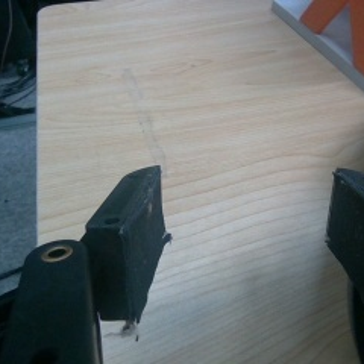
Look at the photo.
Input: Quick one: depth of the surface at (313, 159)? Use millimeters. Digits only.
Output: 228
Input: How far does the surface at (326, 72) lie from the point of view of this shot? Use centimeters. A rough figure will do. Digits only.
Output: 31
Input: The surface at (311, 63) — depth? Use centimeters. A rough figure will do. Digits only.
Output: 32
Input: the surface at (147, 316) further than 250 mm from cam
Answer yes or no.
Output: No.
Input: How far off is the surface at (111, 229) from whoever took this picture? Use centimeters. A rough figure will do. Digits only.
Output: 7
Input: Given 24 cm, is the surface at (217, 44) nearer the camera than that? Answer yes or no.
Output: No.
